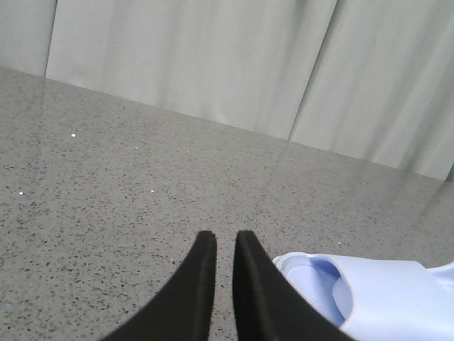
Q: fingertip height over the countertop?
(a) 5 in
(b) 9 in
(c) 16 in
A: a
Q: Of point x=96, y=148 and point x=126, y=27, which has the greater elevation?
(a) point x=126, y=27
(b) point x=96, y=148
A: a
